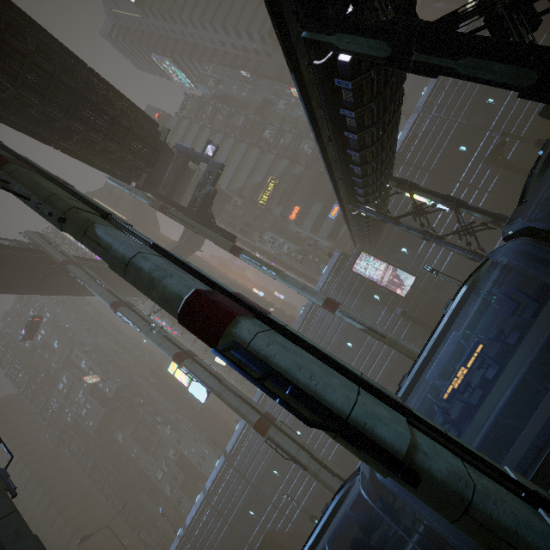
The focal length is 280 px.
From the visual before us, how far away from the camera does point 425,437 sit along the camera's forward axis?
180 inches

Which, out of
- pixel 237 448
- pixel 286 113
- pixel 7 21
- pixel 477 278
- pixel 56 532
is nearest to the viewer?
pixel 477 278

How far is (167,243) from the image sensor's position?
6850 cm

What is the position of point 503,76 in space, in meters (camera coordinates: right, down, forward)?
(4.69, -4.09, 5.65)

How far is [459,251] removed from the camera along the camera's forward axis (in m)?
17.1

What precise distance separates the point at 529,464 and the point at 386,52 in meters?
11.7

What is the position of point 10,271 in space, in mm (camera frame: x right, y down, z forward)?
(-29008, -330, 30188)

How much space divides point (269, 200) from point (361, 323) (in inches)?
1312

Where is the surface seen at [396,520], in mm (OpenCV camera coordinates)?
(3501, 7064, 7918)

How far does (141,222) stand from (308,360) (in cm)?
7278

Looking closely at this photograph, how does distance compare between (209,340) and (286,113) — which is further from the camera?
(286,113)

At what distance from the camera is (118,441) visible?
193 feet

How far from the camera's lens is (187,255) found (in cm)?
5109

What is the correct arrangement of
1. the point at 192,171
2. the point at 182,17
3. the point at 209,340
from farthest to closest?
the point at 182,17
the point at 192,171
the point at 209,340

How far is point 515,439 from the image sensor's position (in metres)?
8.78

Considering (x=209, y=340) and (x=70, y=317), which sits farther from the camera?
(x=70, y=317)

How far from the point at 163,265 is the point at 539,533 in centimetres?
741

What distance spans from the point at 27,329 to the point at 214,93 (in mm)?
54532

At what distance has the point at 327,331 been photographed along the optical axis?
106ft

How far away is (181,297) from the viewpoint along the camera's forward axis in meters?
5.59

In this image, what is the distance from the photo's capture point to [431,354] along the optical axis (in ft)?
27.8

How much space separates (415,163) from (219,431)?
5932 centimetres

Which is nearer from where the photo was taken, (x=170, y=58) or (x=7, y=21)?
(x=7, y=21)
